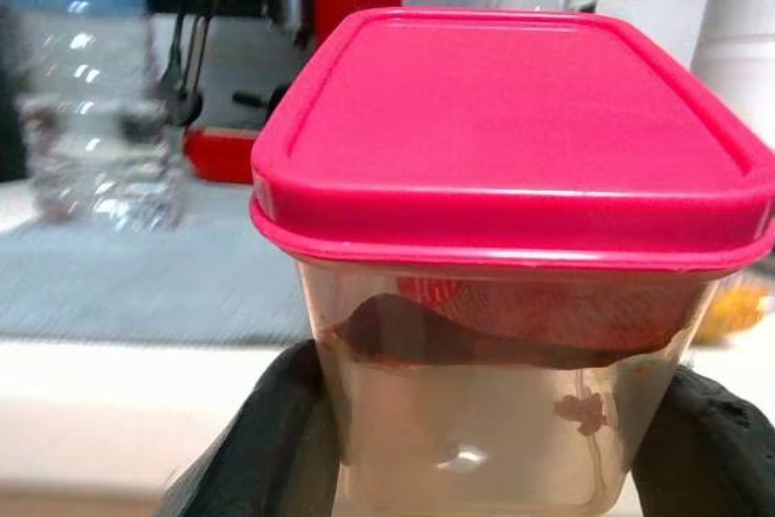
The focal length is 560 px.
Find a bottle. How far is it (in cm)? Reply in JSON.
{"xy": [102, 162], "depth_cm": 25.9}
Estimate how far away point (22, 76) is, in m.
0.247
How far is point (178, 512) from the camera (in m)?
0.061
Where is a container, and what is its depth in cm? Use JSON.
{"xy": [511, 217], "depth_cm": 5.9}
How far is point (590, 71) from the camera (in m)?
0.097
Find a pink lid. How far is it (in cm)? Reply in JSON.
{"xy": [502, 138], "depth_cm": 7.1}
